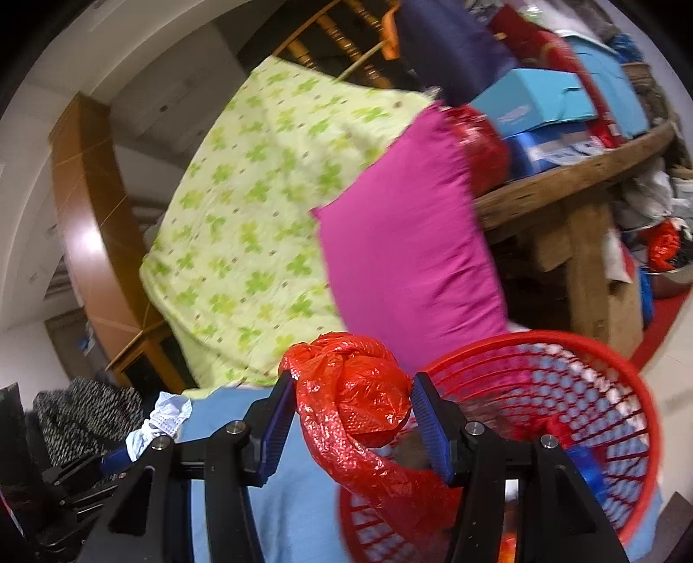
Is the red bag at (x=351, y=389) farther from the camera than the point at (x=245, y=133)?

nope

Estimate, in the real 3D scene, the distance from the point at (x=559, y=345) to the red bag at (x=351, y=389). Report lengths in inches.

Best guess: 7.7 in.

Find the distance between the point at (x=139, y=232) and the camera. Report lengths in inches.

45.5 in, roughly.

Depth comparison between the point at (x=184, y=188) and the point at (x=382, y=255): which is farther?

Farther: the point at (x=184, y=188)

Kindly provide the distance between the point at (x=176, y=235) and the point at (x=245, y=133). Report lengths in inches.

~23.2 in

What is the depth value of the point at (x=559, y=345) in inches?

It's about 7.1 in away.

